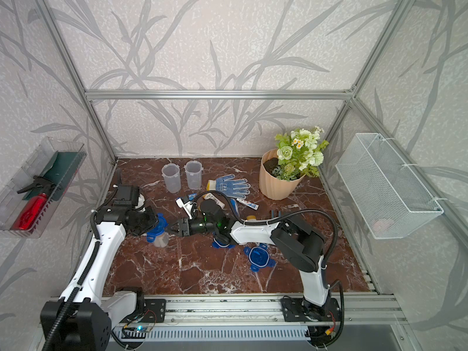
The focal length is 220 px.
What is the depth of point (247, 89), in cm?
96.6
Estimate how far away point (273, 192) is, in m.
0.98
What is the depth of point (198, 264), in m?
0.86
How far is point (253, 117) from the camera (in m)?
1.08
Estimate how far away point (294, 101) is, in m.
1.02
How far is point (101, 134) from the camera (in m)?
1.10
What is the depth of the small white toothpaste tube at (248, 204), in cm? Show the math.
True size ~ 11.4 cm
Edges: (236, 199), (259, 208)
Apparent size = sqrt((259 - 236)**2 + (208 - 199)**2) = 25 px
Distance from the camera = focal length * true size / apparent size = 220 * 11.4 / 25 = 100.3 cm
